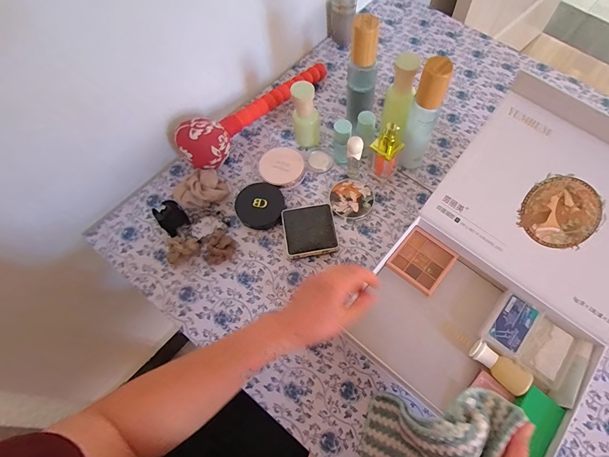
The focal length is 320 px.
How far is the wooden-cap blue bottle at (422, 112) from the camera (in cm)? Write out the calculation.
Edges: (443, 56), (404, 168)
True span ≈ 16.7 cm
Span in the image = √((443 − 404)² + (168 − 56)²) = 119 px
Depth = focal length × true span / span in the image = 320 × 16.7 / 119 = 44.9 cm
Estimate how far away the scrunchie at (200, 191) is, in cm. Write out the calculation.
Edges: (173, 191), (229, 191)
True span ≈ 8.4 cm
Span in the image = 229 − 173 = 56 px
Depth = focal length × true span / span in the image = 320 × 8.4 / 56 = 48.0 cm
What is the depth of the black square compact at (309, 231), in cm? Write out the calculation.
Edges: (284, 235), (334, 227)
True span ≈ 7.4 cm
Span in the image = √((334 − 284)² + (235 − 227)²) = 51 px
Depth = focal length × true span / span in the image = 320 × 7.4 / 51 = 46.4 cm
